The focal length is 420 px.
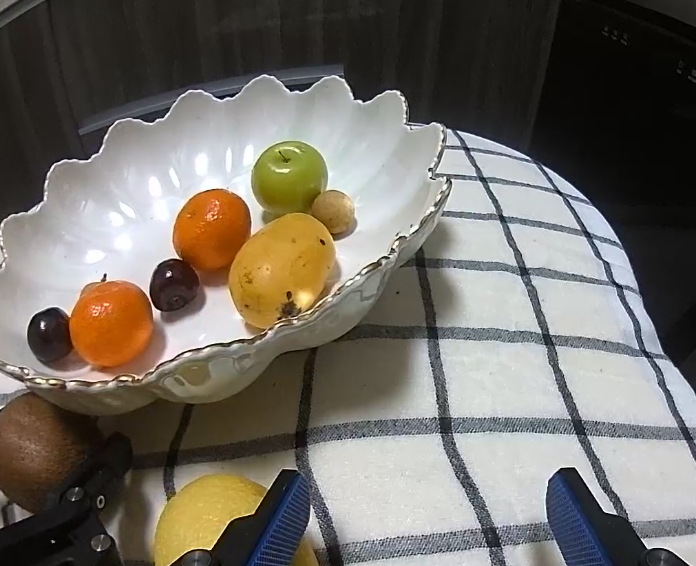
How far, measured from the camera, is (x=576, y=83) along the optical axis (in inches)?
24.79

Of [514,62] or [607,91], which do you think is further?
[514,62]

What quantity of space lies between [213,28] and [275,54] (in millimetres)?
138

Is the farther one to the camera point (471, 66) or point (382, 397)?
point (471, 66)

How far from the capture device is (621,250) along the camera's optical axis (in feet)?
0.833

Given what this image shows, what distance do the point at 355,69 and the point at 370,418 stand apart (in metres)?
0.765

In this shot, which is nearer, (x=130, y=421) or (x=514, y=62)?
(x=130, y=421)

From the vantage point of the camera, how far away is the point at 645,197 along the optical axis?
49.5cm

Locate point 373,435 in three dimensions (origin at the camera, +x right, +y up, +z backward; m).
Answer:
(0.010, -0.064, -0.172)

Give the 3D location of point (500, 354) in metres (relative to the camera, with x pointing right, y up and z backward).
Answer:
(0.074, -0.034, -0.196)

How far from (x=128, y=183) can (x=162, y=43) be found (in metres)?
0.592

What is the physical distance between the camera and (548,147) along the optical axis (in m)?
0.775

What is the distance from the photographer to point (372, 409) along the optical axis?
0.181m

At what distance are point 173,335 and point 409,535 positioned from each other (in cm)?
15.4

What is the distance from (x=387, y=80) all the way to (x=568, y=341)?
0.737 meters

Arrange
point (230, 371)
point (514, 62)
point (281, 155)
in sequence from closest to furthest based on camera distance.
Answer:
1. point (230, 371)
2. point (281, 155)
3. point (514, 62)

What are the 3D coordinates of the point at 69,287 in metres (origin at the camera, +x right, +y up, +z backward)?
(-0.188, 0.007, -0.241)

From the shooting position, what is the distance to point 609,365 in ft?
0.609

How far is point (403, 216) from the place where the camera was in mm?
224

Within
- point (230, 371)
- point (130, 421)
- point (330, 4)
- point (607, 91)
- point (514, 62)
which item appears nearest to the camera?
point (230, 371)

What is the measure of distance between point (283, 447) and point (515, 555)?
0.106 metres

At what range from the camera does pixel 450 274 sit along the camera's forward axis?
240 millimetres

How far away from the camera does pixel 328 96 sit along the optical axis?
30.2 cm
